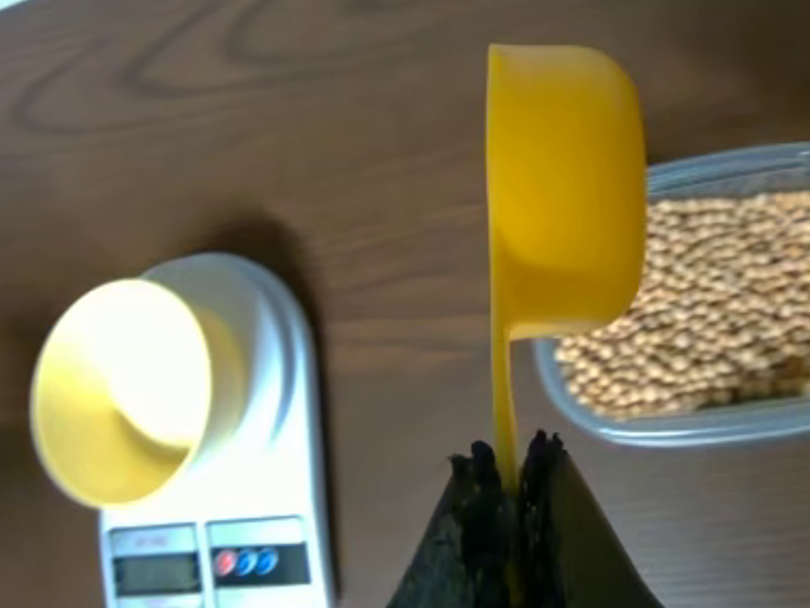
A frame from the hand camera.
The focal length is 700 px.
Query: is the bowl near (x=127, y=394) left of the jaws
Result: yes
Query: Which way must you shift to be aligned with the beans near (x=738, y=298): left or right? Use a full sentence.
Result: From the hand's current position, the beans near (x=738, y=298) is to the right.
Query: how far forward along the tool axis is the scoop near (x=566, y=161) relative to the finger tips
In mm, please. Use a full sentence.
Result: The gripper's remaining advance to be level with the scoop near (x=566, y=161) is 32 mm.
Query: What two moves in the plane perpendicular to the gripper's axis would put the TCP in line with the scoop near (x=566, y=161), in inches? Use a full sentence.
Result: In the gripper's own frame, pointing the fingers straight at the scoop near (x=566, y=161) calls for a shift of 0.4 in right and 1.6 in up.
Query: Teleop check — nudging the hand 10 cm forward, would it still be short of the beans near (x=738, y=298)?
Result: yes
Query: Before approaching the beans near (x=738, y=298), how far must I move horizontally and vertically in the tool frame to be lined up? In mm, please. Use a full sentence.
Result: The sideways and vertical offset from the gripper's axis to the beans near (x=738, y=298) is 109 mm right and 75 mm down.
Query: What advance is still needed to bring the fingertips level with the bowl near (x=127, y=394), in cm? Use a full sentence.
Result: Looking down the gripper's axis, the fingertips are behind the bowl near (x=127, y=394) by 26.4 cm.
